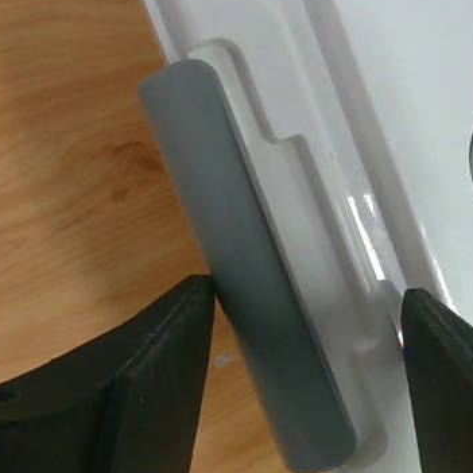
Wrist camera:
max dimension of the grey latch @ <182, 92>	4.1 in
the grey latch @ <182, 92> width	0.7 in
